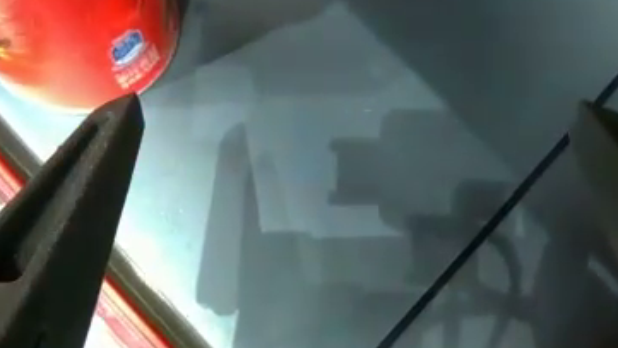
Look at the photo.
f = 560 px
What's the camera depth reading for pixel column 507, row 108?
[A] 14.8cm [B] 34.4cm [C] 22.5cm [D] 9.7cm
C
Kindly provide the distance between pixel column 526, row 146 and pixel column 499, row 316.
[A] 12.1cm [B] 6.7cm [C] 3.7cm [D] 21.7cm
B
Does the gap between the lens and pixel column 437, row 95 exceed 50cm?
[A] No [B] Yes
A
How far off is pixel column 206, row 186 from whoever took this picture?
[A] 14.5cm [B] 20.6cm [C] 29.3cm [D] 10.2cm
B
Checking: how far is pixel column 526, row 146 from my camera right now?
[A] 47.6cm [B] 22.4cm
B
How far into the scene is pixel column 487, row 324, counting from the camera?
[A] 21.0cm [B] 4.6cm [C] 9.8cm
A
Give me the depth of pixel column 444, row 156.
[A] 2.8cm [B] 11.1cm [C] 21.9cm [D] 5.6cm
C
